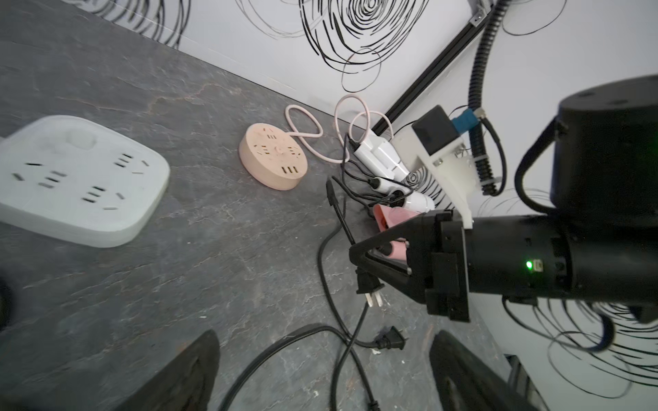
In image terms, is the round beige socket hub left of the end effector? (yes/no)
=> Yes.
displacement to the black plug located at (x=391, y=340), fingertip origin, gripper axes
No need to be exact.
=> Right by 9 cm, then down by 21 cm, then forward by 15 cm.
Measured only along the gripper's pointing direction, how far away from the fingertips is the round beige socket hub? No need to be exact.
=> About 28 cm.
